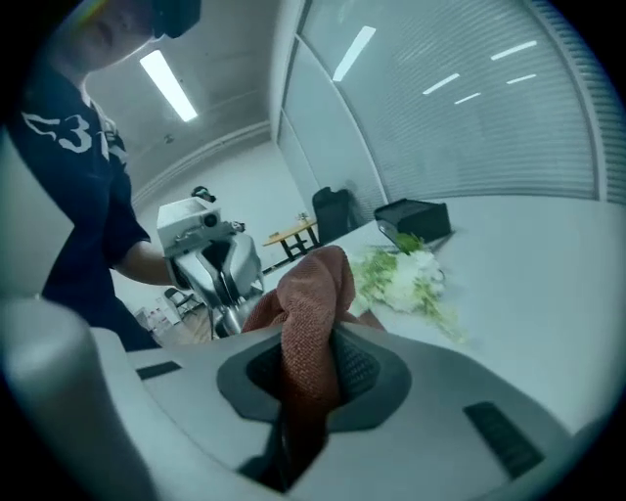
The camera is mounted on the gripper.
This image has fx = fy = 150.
The point at (x=226, y=133) is how far from the camera, in centimetres? Tell me briefly. Answer: 218.0 cm or so.
Need depth of the point at (x=313, y=236) from the camera. Answer in centimetres. Answer in a sentence. Answer: Its depth is about 175.0 cm.
dist the point at (x=370, y=269) to the point at (x=309, y=358), in centimetres? Answer in a sentence. Answer: They're about 17.5 cm apart.
Determine whether the point at (x=331, y=134) or the point at (x=370, y=269) is closer to the camera. Tell me briefly. Answer: Should be the point at (x=370, y=269).
What's the range from the camera to the point at (x=309, y=358), in centimetres? Answer in a sentence. Answer: Its depth is about 6.6 cm.
Estimate depth: the point at (x=223, y=202). Answer in centimetres. Tell me briefly. Answer: 265.1 cm from the camera.
Give the depth of the point at (x=196, y=269) relative to the camera. Answer in centimetres. Tell me briefly. Answer: About 11.6 cm.
Estimate the distance that separates the point at (x=223, y=202) and the point at (x=313, y=236). Answer in centimetres. Answer in a sentence. Answer: My estimate is 221.4 cm.
